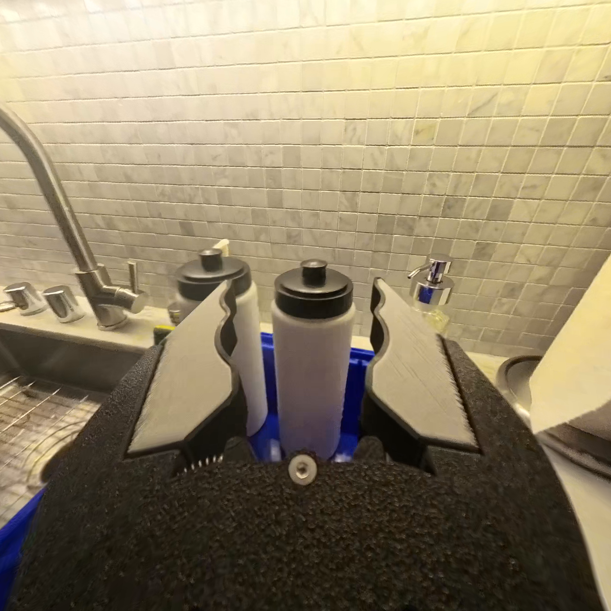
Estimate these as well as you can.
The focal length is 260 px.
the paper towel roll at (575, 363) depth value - 29 cm
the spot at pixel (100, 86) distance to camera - 37 cm
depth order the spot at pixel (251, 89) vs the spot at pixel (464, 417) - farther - the spot at pixel (251, 89)
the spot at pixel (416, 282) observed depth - 35 cm
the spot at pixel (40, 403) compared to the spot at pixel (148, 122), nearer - the spot at pixel (148, 122)
